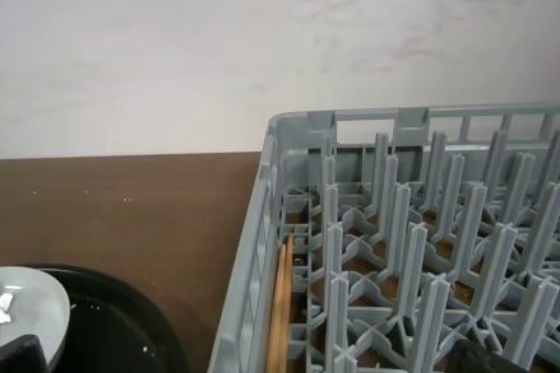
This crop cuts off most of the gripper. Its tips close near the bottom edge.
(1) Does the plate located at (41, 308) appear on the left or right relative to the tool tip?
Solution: That's left.
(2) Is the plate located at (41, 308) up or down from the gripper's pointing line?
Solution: Move the gripper down.
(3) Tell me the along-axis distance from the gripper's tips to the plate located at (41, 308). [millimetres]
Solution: 205 millimetres from the fingertips.
